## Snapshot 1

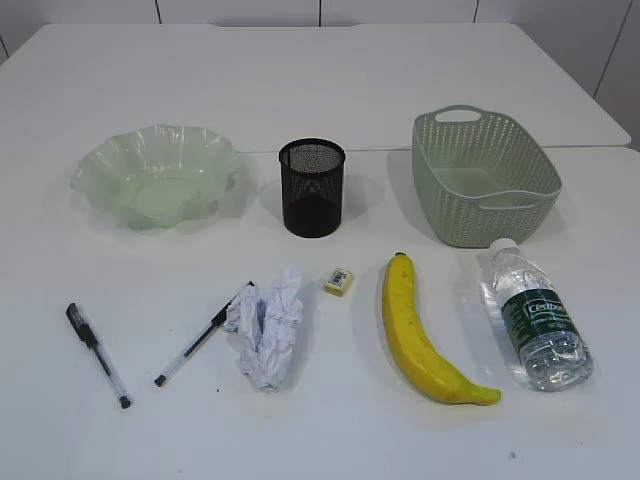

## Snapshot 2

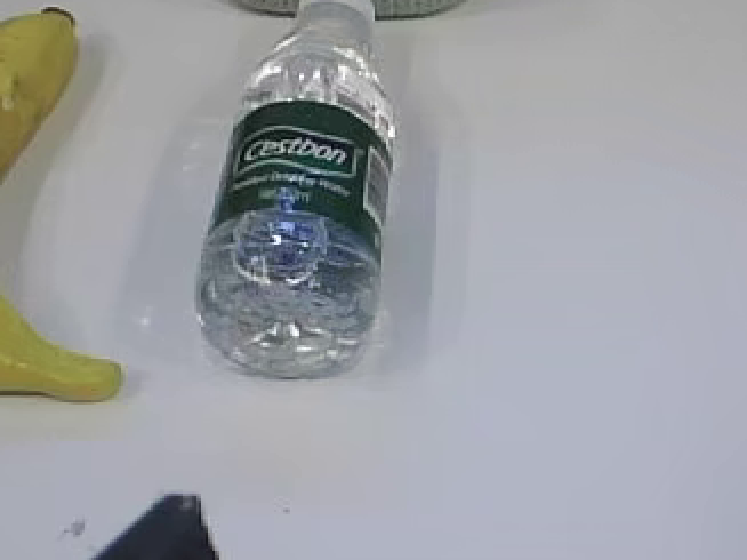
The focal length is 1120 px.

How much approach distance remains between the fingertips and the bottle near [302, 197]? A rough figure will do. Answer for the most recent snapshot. Approximately 252 millimeters
